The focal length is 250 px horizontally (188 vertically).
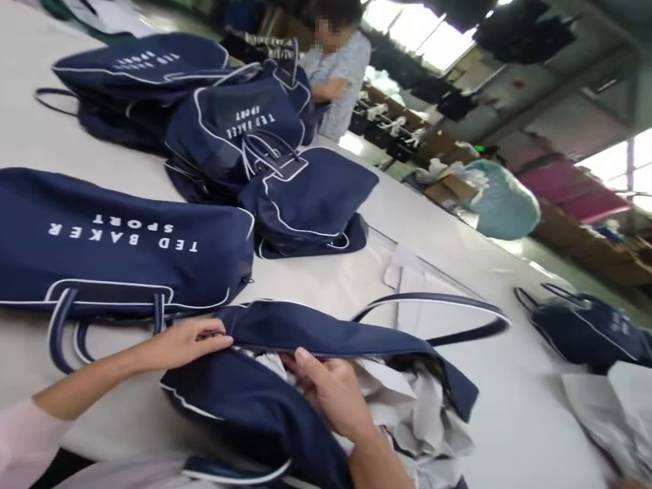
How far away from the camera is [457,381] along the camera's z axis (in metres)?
0.422

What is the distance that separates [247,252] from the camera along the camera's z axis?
542 millimetres

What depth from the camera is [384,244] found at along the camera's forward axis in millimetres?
1108

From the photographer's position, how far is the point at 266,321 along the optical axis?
31.9cm

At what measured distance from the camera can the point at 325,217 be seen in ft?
2.226

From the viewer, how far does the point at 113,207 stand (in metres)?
0.403

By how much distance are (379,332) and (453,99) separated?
262.3 centimetres

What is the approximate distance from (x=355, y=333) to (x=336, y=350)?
44mm

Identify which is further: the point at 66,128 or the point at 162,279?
the point at 66,128

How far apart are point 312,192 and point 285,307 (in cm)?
49.8

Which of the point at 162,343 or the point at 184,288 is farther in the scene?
the point at 184,288

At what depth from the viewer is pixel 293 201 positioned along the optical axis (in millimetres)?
661

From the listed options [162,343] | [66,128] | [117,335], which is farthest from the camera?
[66,128]

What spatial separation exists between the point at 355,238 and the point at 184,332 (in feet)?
2.359

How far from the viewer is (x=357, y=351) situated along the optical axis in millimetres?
316

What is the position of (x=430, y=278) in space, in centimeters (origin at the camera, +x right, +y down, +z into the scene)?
(42.0, 18.6, 114.0)

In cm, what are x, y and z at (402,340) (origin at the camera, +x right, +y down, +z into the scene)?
(10.2, 17.4, 36.6)

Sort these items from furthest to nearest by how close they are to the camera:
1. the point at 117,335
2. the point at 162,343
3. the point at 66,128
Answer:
the point at 66,128 > the point at 117,335 > the point at 162,343

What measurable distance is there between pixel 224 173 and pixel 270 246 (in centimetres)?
27.3

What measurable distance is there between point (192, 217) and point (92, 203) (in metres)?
0.172

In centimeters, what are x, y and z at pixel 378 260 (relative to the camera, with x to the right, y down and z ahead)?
(19.1, 8.3, 101.8)

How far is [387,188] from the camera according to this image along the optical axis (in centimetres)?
148.4
